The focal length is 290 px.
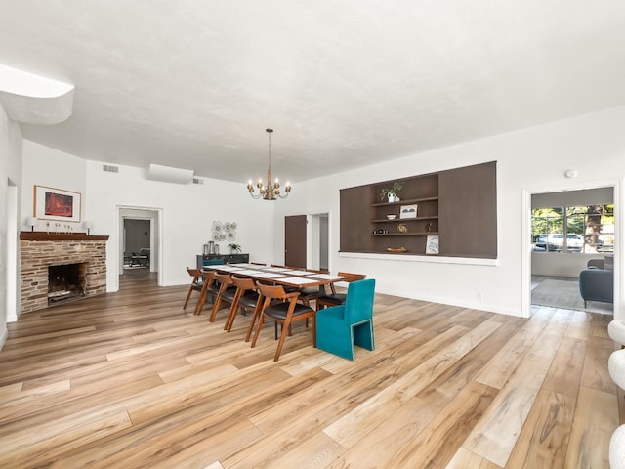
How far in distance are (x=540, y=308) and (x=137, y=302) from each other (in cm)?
697

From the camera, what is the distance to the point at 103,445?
1681mm

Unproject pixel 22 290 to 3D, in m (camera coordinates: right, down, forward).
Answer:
(-4.46, 0.86, 4.48)

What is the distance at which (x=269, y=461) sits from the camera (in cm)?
156

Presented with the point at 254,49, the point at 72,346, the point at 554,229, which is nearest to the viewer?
the point at 254,49

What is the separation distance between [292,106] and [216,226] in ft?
16.6

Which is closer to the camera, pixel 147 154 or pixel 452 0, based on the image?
pixel 452 0

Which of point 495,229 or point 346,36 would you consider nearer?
point 346,36

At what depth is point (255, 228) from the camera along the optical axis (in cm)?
869

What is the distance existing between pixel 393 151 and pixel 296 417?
15.6ft

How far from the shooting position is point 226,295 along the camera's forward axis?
4066 millimetres

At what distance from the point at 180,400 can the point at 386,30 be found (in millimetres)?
3225

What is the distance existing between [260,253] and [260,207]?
1385mm

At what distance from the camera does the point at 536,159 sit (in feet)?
13.9

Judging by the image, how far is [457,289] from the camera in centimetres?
504

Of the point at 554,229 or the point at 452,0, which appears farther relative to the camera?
the point at 554,229

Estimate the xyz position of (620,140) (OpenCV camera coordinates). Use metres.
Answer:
(3.83, -1.17, 3.61)

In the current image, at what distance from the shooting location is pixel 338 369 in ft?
8.55

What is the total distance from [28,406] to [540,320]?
5599mm

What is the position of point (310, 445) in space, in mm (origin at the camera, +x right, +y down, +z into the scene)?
(-14, 1219, 1685)

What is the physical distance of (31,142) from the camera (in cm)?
493

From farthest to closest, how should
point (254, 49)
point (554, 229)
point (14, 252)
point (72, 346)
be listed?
point (554, 229) → point (14, 252) → point (72, 346) → point (254, 49)

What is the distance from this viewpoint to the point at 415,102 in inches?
137
